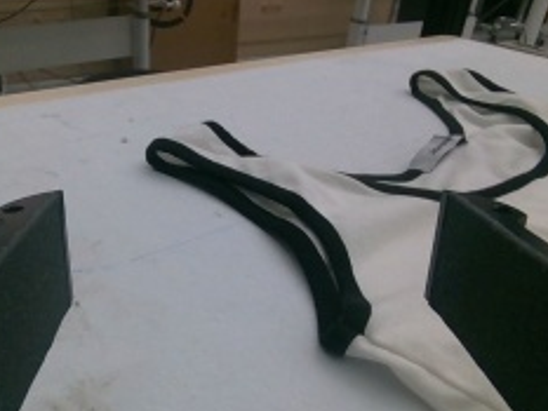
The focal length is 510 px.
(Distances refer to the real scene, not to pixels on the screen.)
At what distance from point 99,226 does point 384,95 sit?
299 mm

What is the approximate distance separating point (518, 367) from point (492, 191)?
9.22 inches

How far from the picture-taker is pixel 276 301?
0.660ft

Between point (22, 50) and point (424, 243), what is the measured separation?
1711mm

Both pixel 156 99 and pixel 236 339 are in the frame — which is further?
pixel 156 99

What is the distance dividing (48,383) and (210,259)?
8.7 centimetres

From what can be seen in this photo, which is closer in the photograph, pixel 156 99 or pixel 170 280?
pixel 170 280

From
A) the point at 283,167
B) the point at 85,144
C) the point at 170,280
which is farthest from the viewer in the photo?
the point at 85,144

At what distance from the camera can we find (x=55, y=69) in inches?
71.64

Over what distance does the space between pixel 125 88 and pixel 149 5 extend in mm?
1622

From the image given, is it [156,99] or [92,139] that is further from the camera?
[156,99]

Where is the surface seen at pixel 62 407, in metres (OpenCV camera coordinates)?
(-0.064, 0.061, 0.145)

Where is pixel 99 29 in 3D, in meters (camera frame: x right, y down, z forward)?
(-0.622, -0.630, 1.768)

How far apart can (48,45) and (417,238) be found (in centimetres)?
173.0

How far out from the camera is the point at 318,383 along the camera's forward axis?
0.169 meters

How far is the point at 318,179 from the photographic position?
0.953 feet

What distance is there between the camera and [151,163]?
0.285 m

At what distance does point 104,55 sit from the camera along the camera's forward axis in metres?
1.817

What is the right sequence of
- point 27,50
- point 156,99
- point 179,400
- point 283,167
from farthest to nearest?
point 27,50 → point 156,99 → point 283,167 → point 179,400

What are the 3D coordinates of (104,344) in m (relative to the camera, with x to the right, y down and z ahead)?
(-0.058, 0.048, 0.169)

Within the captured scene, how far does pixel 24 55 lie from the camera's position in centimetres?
161.5

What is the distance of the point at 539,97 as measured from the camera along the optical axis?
0.488 meters

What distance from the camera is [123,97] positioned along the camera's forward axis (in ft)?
1.250
